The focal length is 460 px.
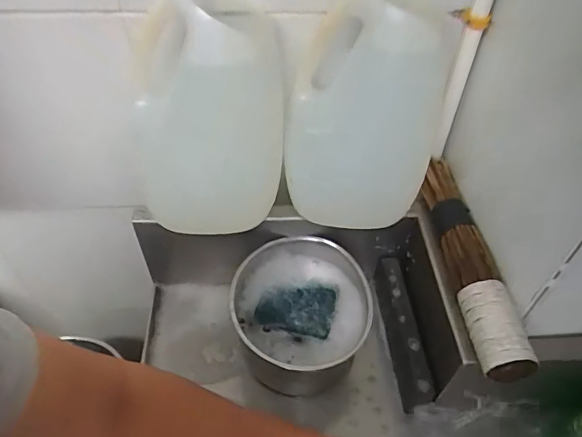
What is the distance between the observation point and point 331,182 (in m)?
0.570

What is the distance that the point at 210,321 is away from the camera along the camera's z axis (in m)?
0.661

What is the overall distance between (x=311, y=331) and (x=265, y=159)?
0.724ft

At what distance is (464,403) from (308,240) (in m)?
0.286

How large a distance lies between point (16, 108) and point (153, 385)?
448 mm

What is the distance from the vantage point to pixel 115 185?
0.712 metres

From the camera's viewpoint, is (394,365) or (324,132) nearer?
(324,132)

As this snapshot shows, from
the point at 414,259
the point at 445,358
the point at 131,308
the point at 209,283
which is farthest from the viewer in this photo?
the point at 131,308

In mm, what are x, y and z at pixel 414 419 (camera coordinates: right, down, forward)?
(156, 255, 583)

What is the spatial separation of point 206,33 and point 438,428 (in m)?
0.526

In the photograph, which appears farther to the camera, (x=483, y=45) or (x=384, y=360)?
(x=384, y=360)

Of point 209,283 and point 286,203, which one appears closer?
point 286,203

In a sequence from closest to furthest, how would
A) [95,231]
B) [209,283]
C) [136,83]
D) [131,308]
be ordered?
1. [136,83]
2. [209,283]
3. [95,231]
4. [131,308]

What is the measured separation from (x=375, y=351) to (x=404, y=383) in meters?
0.068

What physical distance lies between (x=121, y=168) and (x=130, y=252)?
243 millimetres

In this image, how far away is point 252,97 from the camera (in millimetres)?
491

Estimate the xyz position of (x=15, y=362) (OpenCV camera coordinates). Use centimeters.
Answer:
(-17.1, 9.0, 28.6)

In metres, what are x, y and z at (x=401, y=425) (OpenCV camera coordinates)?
(0.139, 0.261, 0.578)

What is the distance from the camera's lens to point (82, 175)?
70.6cm

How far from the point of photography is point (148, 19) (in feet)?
1.569

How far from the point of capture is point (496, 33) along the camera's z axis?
532 mm

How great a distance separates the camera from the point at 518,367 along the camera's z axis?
16.90 inches

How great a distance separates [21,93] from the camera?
59.4cm
